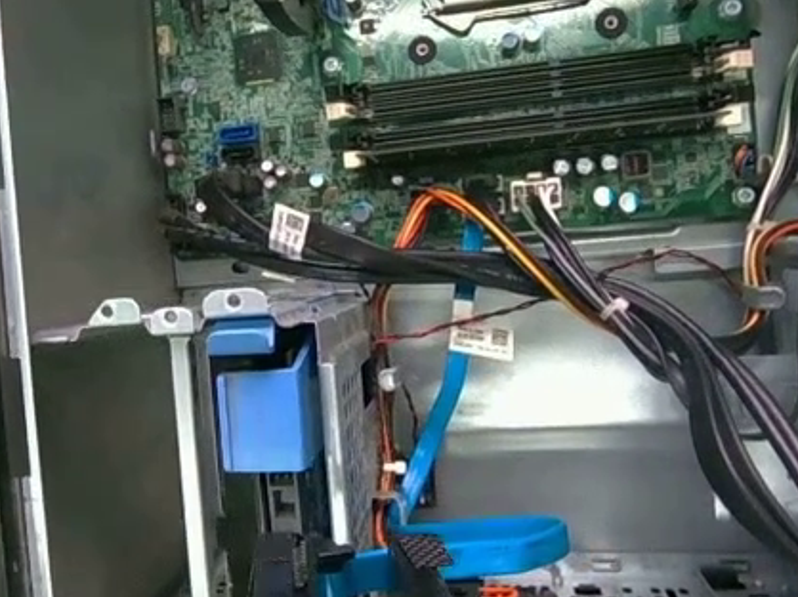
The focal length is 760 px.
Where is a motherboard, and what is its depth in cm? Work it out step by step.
Pixel: (497, 4)
Endpoints: (157, 25), (755, 25)
Size in pixels = 755 - 157 = 598 px
Physical size ~ 24.8 cm
Distance = focal length * physical size / size in pixels = 760 * 24.8 / 598 = 31.5 cm
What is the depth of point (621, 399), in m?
0.323
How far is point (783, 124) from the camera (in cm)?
28.3
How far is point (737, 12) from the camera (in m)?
0.288
